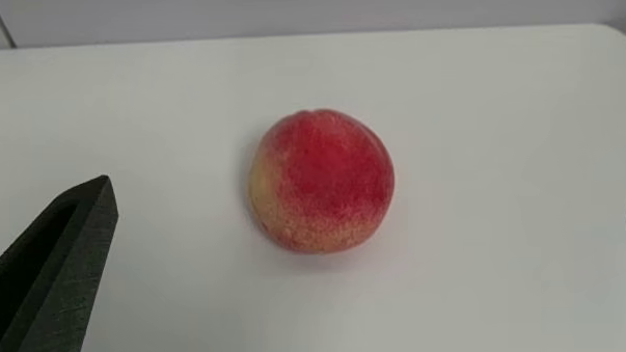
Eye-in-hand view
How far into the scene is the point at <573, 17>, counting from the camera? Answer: 18.5 in
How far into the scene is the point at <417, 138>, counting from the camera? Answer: 16.7 in
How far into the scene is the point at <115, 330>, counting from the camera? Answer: 13.7 in
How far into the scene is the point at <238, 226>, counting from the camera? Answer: 15.1 in
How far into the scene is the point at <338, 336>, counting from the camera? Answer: 14.0 in
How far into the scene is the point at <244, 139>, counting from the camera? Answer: 16.3 in
